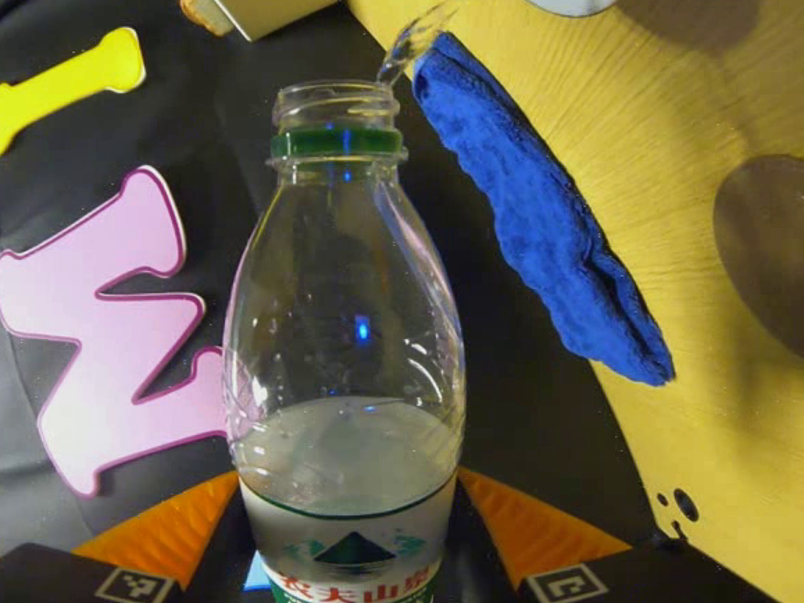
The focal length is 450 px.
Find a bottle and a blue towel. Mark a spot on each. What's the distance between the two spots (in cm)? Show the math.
Bottle: at (346, 370), depth ≈ 9.0 cm
Blue towel: at (563, 259), depth ≈ 30.8 cm
Difference in the image plane ≈ 16.3 cm
Depth difference = 30.8 − 9.0 = 21.8 cm
Straight-line distance = √(difference in the image plane² + depth difference²) = √(16.3² + 21.8²) = 27.2 cm
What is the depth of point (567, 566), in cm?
6.8
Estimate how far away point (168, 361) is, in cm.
42.5
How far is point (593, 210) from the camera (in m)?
0.262
